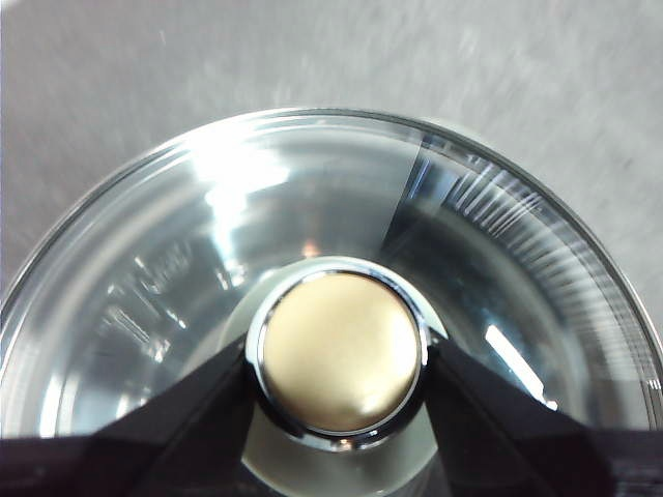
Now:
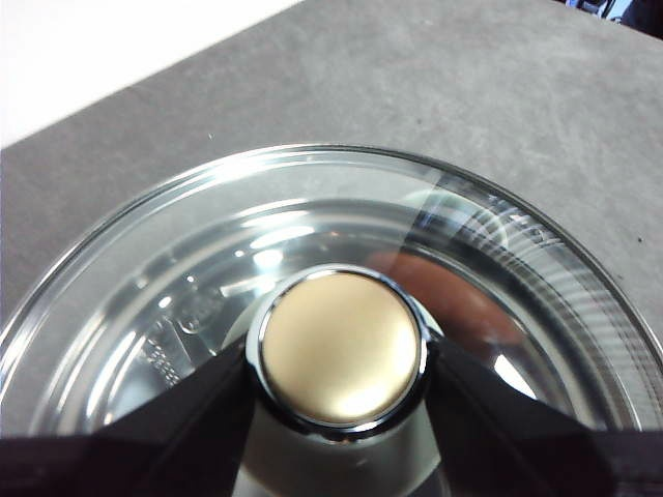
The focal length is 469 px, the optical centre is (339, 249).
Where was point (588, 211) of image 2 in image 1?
[580, 133]
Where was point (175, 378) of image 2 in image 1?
[131, 376]
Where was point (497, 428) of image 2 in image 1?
on the gripper
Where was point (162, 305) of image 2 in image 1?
[107, 294]
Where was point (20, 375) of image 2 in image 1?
out of view
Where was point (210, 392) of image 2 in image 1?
on the gripper
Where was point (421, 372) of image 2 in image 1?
moved
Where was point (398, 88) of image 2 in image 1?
out of view
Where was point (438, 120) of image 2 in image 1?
[424, 22]
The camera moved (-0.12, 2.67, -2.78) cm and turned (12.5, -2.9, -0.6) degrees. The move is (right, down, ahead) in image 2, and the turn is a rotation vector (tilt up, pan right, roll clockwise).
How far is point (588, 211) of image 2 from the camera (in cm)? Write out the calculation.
In image 1: (580, 133)
Lens distortion: small
Corrected for the turn = (580, 133) rotated by (-12.5, 2.9, 0.6) degrees = (604, 239)
Parallax in y = 239 − 211 = 28 px
Pixels from centre = 239 − 249 = -10 px
Depth = (focal length × move down − pixels from centre × move ahead) / parallax = (469 × 2.67 − (-10) × (-2.78)) / 28 = (1252.23 − 27.8) / 28 = 1224.43 / 28 = 43.7 cm
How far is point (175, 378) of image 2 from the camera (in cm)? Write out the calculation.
In image 1: (131, 376)
Lens distortion: small
Corrected for the turn = (131, 376) rotated by (-12.5, 2.9, 0.6) degrees = (140, 488)
Parallax in y = 488 − 378 = 110 px
Pixels from centre = 488 − 249 = 239 px
Depth = (focal length × move down − pixels from centre × move ahead) / parallax = (469 × 2.67 − 239 × (-2.78)) / 110 = (1252.23 − (-664.42)) / 110 = 1916.65 / 110 = 17.4 cm
